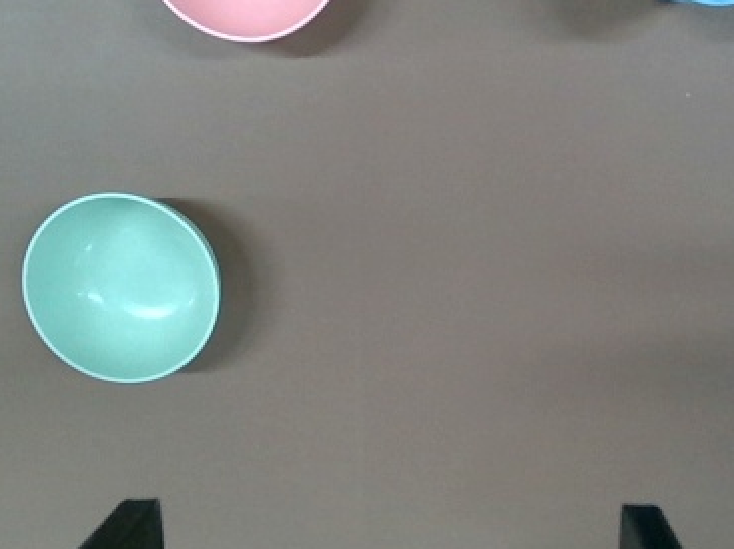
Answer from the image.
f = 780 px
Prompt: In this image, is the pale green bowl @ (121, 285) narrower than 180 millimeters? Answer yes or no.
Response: yes

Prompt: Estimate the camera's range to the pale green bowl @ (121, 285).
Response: 580 millimeters

